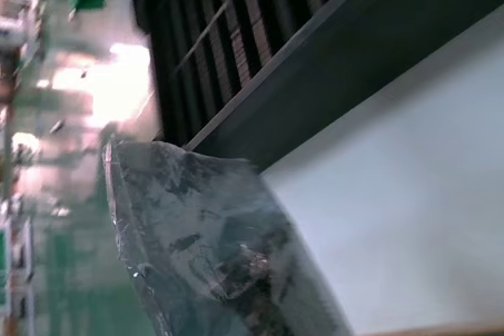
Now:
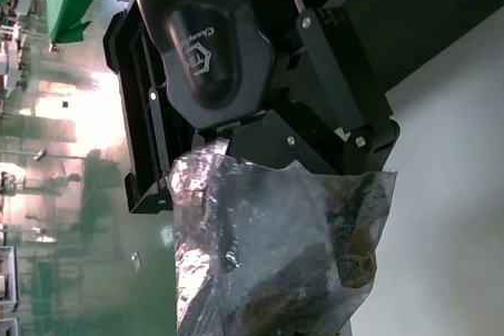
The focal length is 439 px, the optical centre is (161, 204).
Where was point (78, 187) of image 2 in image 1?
[94, 160]
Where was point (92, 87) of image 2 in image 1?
[111, 59]
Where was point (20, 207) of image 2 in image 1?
[36, 179]
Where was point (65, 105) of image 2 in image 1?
[83, 76]
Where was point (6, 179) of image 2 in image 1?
[22, 151]
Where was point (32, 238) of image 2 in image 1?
[48, 210]
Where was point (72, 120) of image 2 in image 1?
[90, 93]
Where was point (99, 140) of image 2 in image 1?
[116, 114]
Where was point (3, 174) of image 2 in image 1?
[20, 145]
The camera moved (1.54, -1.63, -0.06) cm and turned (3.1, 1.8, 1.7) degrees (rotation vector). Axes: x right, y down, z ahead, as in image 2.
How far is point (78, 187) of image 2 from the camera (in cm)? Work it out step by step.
Same point in image 1: (94, 160)
Lens distortion: small
Corrected for the turn = (94, 160) rotated by (-3.1, -1.8, -1.7) degrees = (79, 186)
Disparity in x = 79 - 78 = 1 px, too small to triangulate
Estimated depth ≈ 421.3 cm
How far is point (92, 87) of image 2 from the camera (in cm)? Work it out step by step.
Same point in image 1: (111, 59)
Lens distortion: small
Corrected for the turn = (111, 59) rotated by (-3.1, -1.8, -1.7) degrees = (94, 86)
Disparity in x = 94 - 92 = 2 px, too small to triangulate
Estimated depth ≈ 378.3 cm
